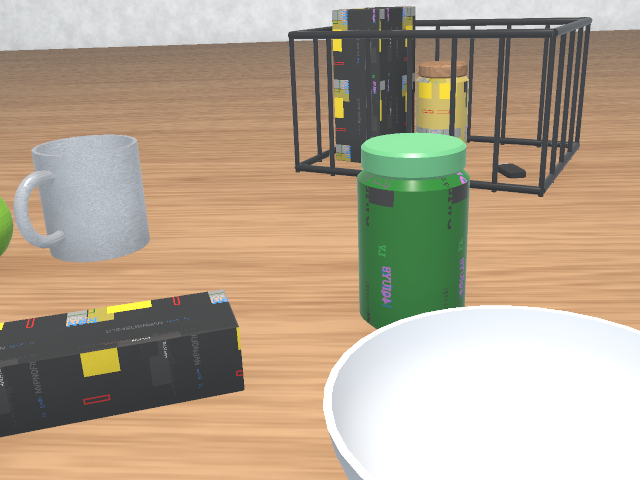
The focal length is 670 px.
Looking through the camera, the jar at pixel (411, 226) is about 370 mm away.
In this image, the depth of the box at pixel (382, 77) is roughly 771 mm.
Between the plug at pixel (511, 171) and pixel (267, 138), the one closer to the camera is the plug at pixel (511, 171).
Measured point to point, the plug at pixel (511, 171) and the box at pixel (382, 77) are 182 mm apart.
Between pixel (318, 293) and pixel (178, 361), the one lying at greater depth is pixel (318, 293).
The range from the camera to pixel (429, 358) is 308 mm.
The distance between the lens and pixel (111, 166) is 523 mm.
In camera coordinates, pixel (382, 221) has a depth of 376 mm.
